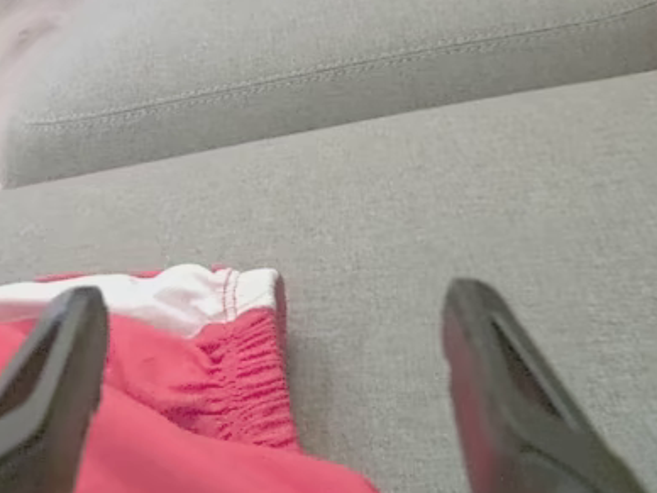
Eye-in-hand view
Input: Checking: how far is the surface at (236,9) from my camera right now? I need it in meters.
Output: The surface at (236,9) appears at a camera distance of 0.680 meters.
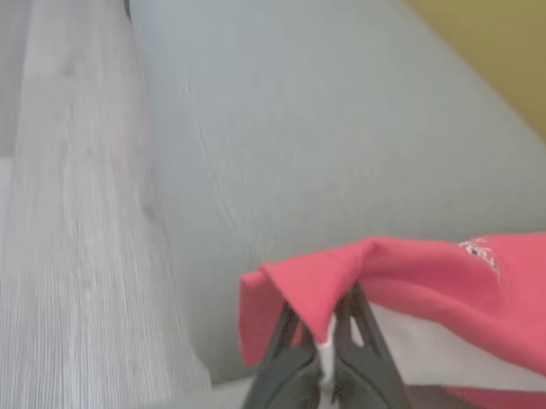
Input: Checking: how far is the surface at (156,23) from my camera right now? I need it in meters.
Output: The surface at (156,23) appears at a camera distance of 0.806 meters.
